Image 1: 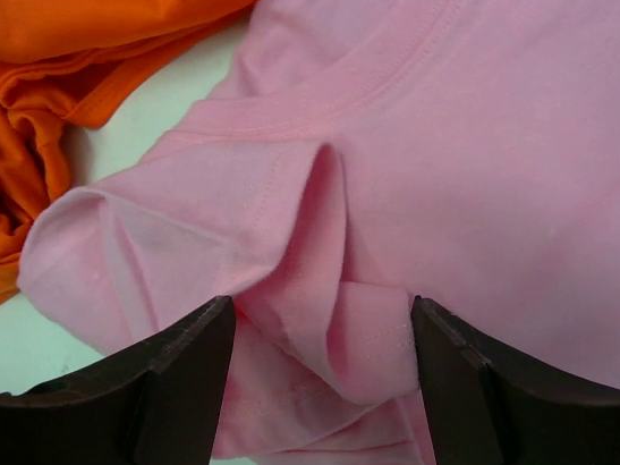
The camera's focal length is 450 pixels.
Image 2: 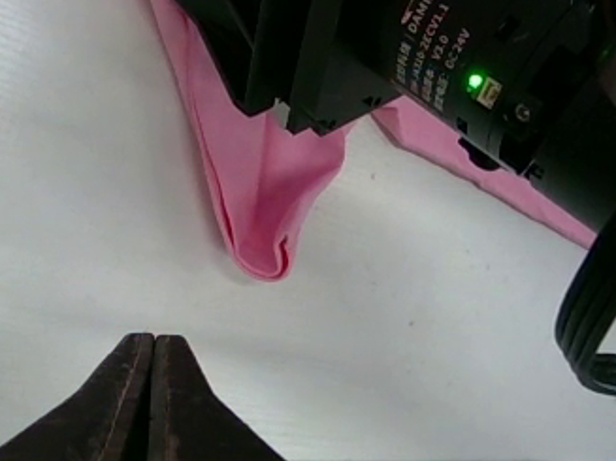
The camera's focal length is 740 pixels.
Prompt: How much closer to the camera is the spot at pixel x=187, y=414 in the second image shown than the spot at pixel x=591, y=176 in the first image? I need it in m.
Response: 0.053 m.

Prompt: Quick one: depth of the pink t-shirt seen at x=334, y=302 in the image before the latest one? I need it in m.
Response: ~0.158 m.

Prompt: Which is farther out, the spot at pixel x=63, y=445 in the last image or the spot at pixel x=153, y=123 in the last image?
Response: The spot at pixel x=153, y=123 in the last image.

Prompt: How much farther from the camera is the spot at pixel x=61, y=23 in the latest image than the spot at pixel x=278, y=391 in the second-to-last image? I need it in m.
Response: 0.113 m.

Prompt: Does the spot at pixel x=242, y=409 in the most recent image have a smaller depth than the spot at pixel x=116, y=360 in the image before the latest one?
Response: No.

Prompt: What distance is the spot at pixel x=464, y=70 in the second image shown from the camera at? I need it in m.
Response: ~0.178 m.

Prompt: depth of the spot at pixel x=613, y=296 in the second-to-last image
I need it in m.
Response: ~0.145 m.

